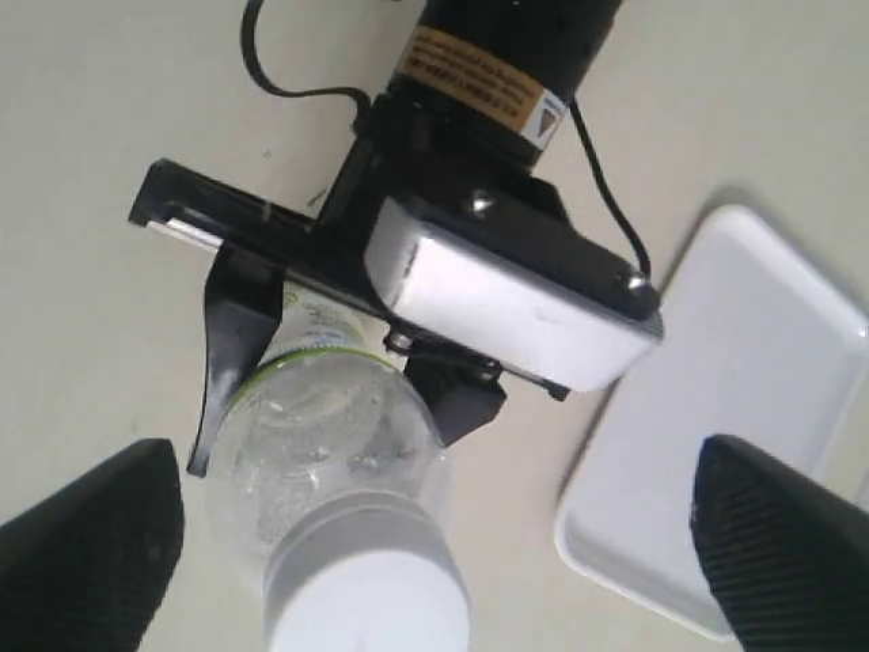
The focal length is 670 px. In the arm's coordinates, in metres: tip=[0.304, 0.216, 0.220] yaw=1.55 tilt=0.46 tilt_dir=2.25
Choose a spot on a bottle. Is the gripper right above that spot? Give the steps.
Bottle: pixel (327, 481)
Where the gripper would land: (357, 416)
Error right in the picture: about -0.010 m
Error up in the picture: about -0.012 m
Picture right, in the arm's axes = (cos(yaw), sin(yaw)) = (cos(1.55), sin(1.55)) = (0.021, 1.000)
Picture up, in the arm's axes = (-sin(yaw), cos(yaw)) = (-1.000, 0.021)
Move = error right * picture right + error up * picture up = -0.010 * (0.021, 1.000) + (-0.012) * (-1.000, 0.021) = (0.012, -0.010) m
Target = tip + move = (0.304, 0.216) + (0.012, -0.010) = (0.316, 0.206) m
Distance to move = sqrt(0.012^2 + (-0.010)^2) = 0.016 m
Lined up (within 0.02 m)? 0.016 < 0.02, so yes
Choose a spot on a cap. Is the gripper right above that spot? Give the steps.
Cap: pixel (363, 577)
Where the gripper would land: (357, 416)
Error right in the picture: about -0.012 m
Error up in the picture: about -0.018 m
Picture right, in the arm's axes = (cos(yaw), sin(yaw)) = (cos(1.55), sin(1.55)) = (0.021, 1.000)
Picture up, in the arm's axes = (-sin(yaw), cos(yaw)) = (-1.000, 0.021)
Move = error right * picture right + error up * picture up = -0.012 * (0.021, 1.000) + (-0.018) * (-1.000, 0.021) = (0.018, -0.012) m
Target = tip + move = (0.304, 0.216) + (0.018, -0.012) = (0.322, 0.204) m
Distance to move = sqrt(0.018^2 + (-0.012)^2) = 0.022 m
Lined up (within 0.02 m)? 0.022 >= 0.02, so no
